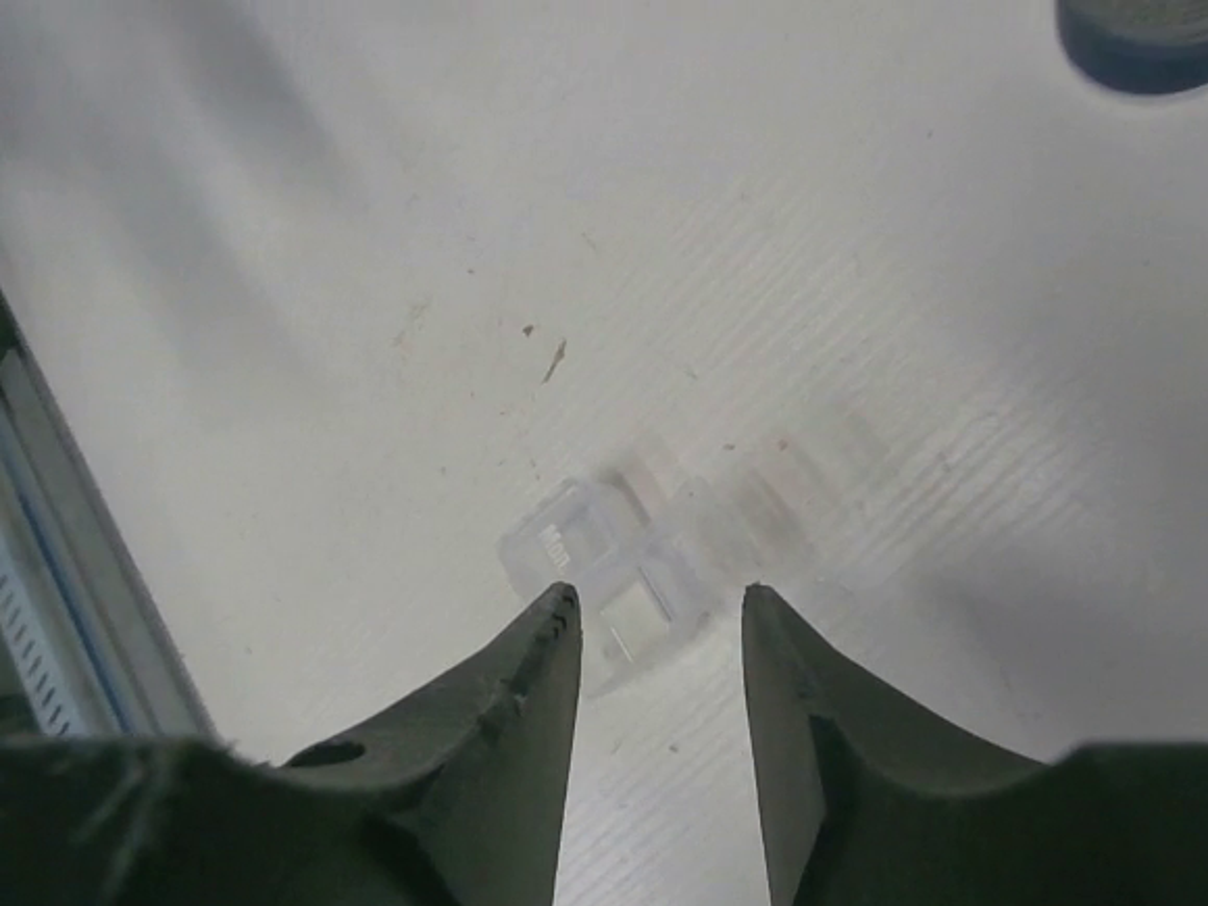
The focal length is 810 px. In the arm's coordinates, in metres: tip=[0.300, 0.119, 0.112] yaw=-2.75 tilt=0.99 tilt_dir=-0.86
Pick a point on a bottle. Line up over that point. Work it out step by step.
Bottle: at (1140, 46)
Spot straight below the gripper: (804, 578)
Error right in the image ~ 0.084 m
Error up in the image ~ 0.117 m
Image right, in the arm's axes = (cos(yaw), sin(yaw)) = (cos(-2.75), sin(-2.75)) = (-0.924, -0.382)
Image up, in the arm's axes = (-sin(yaw), cos(yaw)) = (0.382, -0.924)
Move = error right * image right + error up * image up = 0.084 * (-0.924, -0.382) + 0.117 * (0.382, -0.924) = (-0.033, -0.140) m
Target = tip + move = (0.300, 0.119) + (-0.033, -0.140) = (0.267, -0.021) m
Distance to move = sqrt((-0.033)**2 + (-0.140)**2) = 0.144 m
Already lined up (within 0.02 m)? 0.144 >= 0.02, so no
